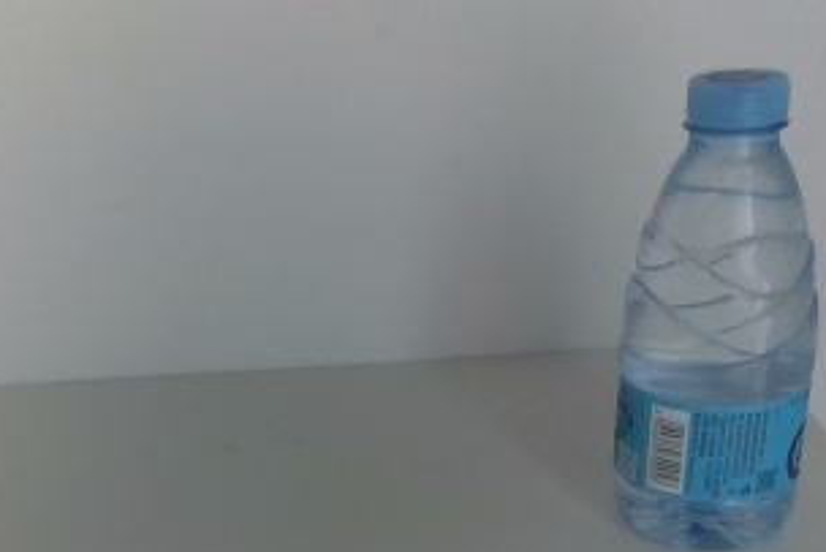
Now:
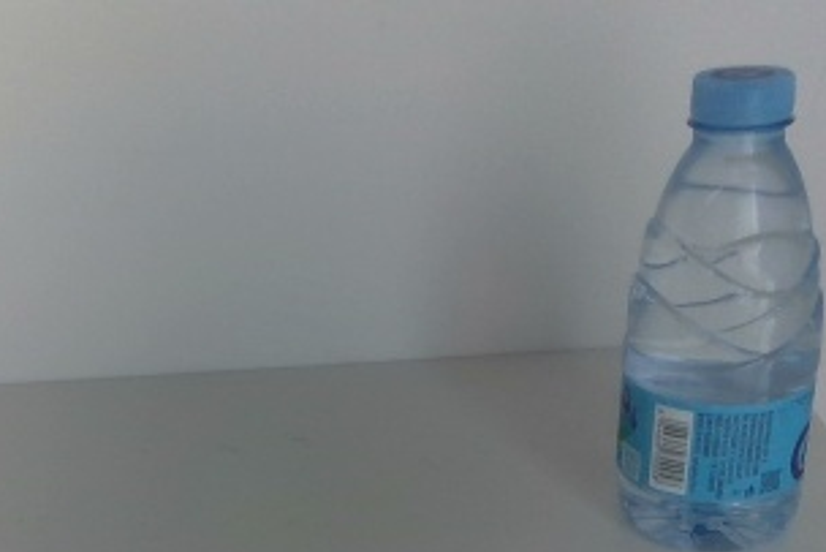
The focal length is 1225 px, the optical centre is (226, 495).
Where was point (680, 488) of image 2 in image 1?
[677, 487]
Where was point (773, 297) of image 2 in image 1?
[768, 298]
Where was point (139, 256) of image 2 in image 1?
[139, 259]
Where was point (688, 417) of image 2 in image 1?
[684, 417]
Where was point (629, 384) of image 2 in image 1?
[625, 385]
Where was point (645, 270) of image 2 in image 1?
[641, 272]
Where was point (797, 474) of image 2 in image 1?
[793, 474]
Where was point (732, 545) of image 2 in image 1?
[728, 544]
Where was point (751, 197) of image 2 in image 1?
[746, 199]
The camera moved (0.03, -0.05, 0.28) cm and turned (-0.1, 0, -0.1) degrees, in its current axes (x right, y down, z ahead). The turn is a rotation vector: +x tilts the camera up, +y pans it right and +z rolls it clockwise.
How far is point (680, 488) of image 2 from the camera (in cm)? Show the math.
In image 1: (677, 487)
Lens distortion: small
With the camera's turn undone = (677, 487) rotated by (0.1, 0, 0.1) degrees = (677, 486)
Disparity in x = 677 − 680 = -3 px, too small to triangulate
Depth ≈ 43.3 cm
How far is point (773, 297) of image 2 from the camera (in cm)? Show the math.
In image 1: (768, 298)
Lens distortion: small
With the camera's turn undone = (768, 298) rotated by (0.1, 0, 0.1) degrees = (768, 297)
Disparity in x = 768 − 773 = -5 px, too small to triangulate
Depth ≈ 40.1 cm
